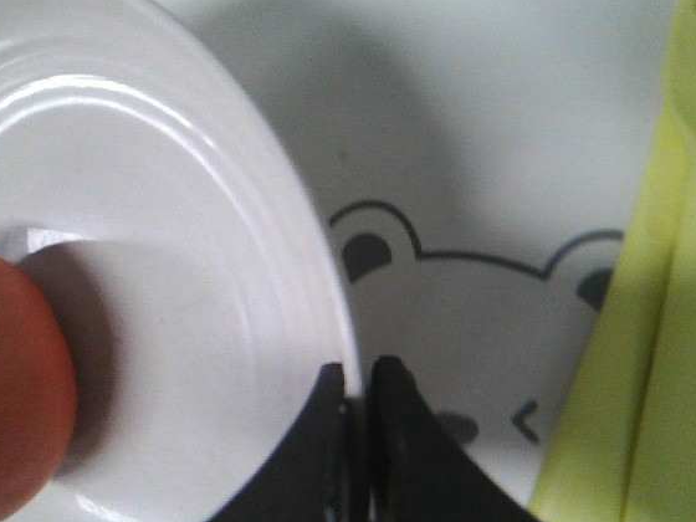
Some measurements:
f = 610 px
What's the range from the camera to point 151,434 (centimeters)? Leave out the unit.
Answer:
15.9
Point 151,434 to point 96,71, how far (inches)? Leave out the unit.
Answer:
3.5
